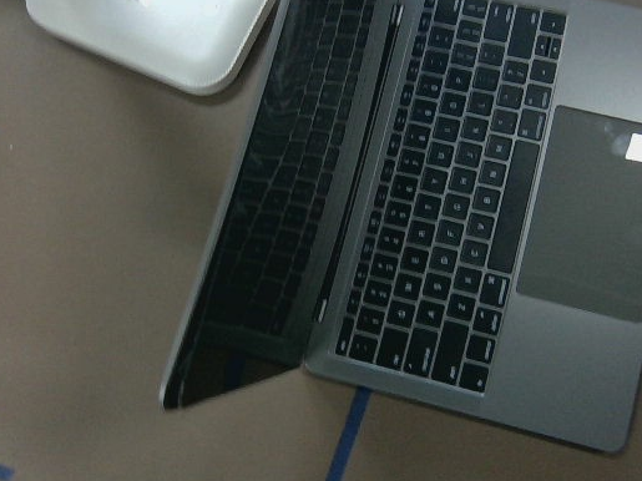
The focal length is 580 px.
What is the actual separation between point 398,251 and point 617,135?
172 mm

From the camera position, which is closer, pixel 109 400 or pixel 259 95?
pixel 259 95

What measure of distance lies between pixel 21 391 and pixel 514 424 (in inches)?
13.08

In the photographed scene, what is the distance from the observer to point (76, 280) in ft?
1.36

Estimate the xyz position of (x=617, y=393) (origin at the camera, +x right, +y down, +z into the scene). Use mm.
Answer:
(192, 99, 370)

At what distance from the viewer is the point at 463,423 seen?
1.244 feet

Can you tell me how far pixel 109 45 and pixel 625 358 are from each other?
41.8 cm

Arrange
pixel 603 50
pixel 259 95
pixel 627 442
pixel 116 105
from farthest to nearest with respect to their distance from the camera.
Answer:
pixel 116 105
pixel 603 50
pixel 627 442
pixel 259 95

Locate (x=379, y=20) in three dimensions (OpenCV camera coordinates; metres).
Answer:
(0.039, -0.147, 0.383)

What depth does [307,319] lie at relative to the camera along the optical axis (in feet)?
1.21

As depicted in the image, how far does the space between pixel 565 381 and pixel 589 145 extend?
162 mm

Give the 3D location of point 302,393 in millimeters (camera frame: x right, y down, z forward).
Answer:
(-12, 102, 391)

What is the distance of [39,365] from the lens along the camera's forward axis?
409 millimetres

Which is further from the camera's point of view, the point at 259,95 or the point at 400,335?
the point at 400,335

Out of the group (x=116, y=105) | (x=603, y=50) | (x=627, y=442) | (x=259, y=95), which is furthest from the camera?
(x=116, y=105)

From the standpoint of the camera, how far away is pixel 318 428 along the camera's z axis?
15.24 inches

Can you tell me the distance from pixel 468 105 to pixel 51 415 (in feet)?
1.17

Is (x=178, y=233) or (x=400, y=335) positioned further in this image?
(x=178, y=233)

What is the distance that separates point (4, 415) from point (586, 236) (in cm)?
41.5

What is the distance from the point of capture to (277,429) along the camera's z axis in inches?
15.32

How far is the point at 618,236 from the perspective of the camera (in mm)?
384

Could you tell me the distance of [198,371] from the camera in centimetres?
23.7

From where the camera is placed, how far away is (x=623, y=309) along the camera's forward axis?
1.237 ft
